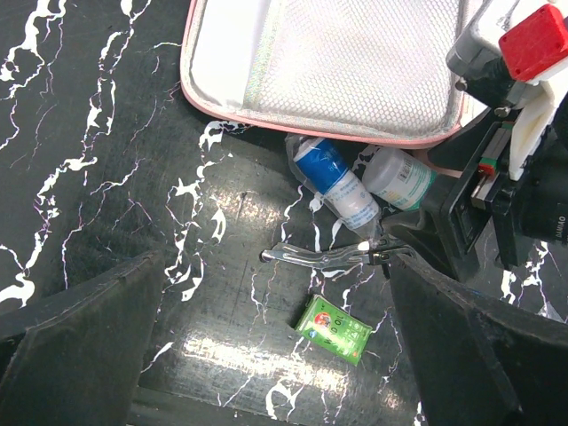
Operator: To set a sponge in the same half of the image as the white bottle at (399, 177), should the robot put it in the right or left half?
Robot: Right
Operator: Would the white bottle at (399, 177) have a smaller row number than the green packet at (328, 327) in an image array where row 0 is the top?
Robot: Yes
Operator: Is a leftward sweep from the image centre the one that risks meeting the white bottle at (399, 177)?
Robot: No
